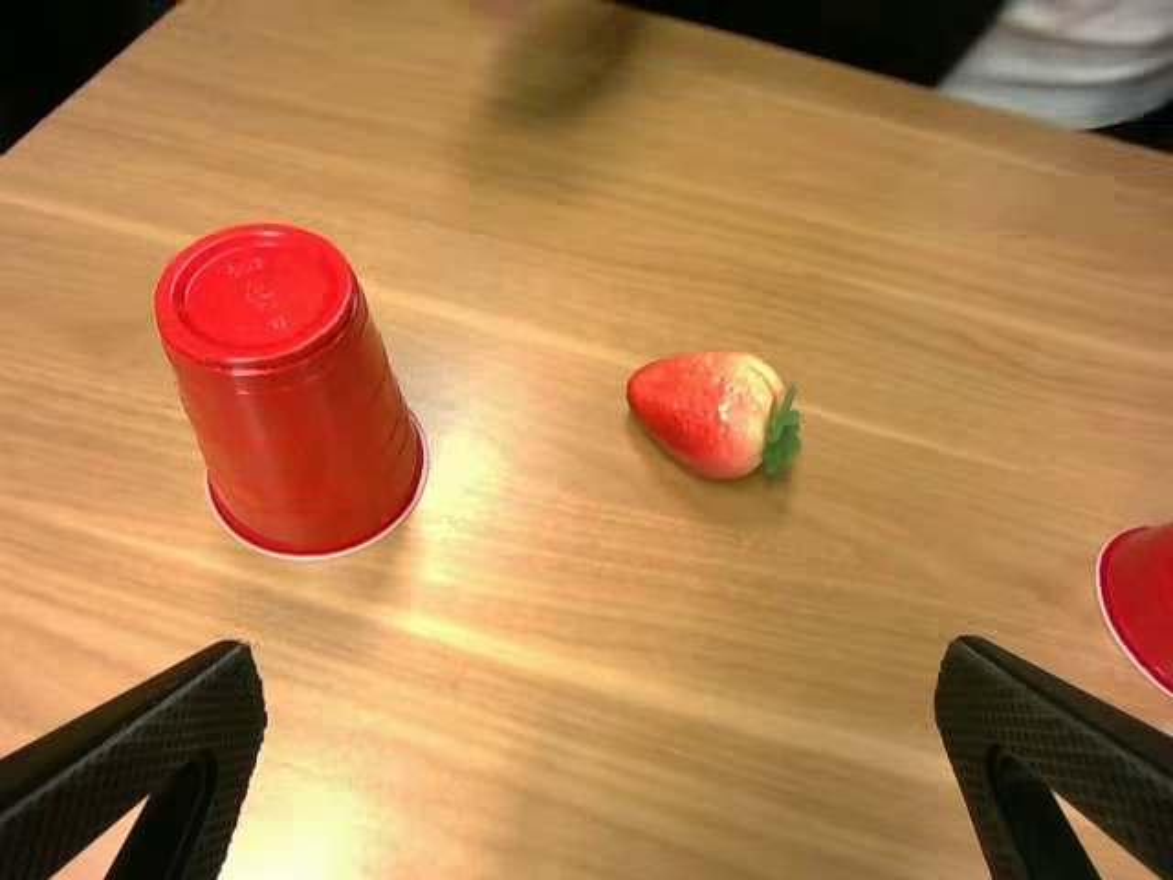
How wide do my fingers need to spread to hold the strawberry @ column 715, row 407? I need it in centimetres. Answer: 7.3 centimetres
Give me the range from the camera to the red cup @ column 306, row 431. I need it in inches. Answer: 9.7 inches
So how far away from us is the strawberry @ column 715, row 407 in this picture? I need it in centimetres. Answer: 31.5 centimetres
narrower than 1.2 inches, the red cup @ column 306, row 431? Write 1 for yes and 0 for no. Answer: 0
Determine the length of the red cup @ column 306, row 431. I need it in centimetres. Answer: 13.6 centimetres
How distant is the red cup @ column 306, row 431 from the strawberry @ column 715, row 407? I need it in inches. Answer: 6.6 inches
